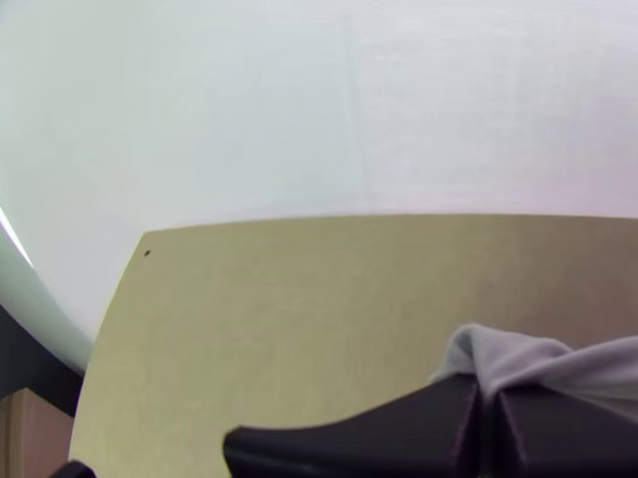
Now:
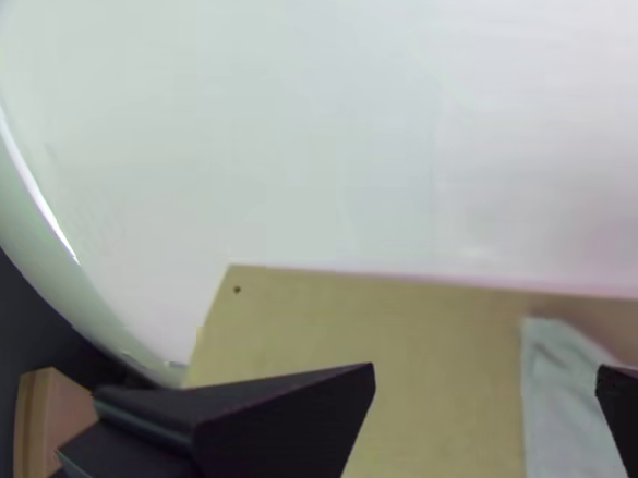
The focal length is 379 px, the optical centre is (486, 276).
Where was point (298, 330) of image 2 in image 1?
[193, 284]
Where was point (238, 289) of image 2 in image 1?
[148, 252]
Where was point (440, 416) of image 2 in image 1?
[333, 368]
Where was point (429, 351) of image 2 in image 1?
[326, 289]
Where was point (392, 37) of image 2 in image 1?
out of view
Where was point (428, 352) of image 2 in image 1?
[325, 291]
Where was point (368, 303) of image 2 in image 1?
[266, 245]
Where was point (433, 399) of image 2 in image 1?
[326, 346]
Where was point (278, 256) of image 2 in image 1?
[187, 213]
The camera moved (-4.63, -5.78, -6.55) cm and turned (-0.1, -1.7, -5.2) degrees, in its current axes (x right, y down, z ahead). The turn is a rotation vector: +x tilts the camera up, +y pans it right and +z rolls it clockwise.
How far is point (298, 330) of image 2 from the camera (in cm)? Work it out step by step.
Match in image 1: (193, 284)
Lens distortion: too large to triangulate
Estimated depth ≈ 27.9 cm
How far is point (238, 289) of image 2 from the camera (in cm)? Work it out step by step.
Match in image 1: (148, 252)
Lens distortion: too large to triangulate
Estimated depth ≈ 29.7 cm
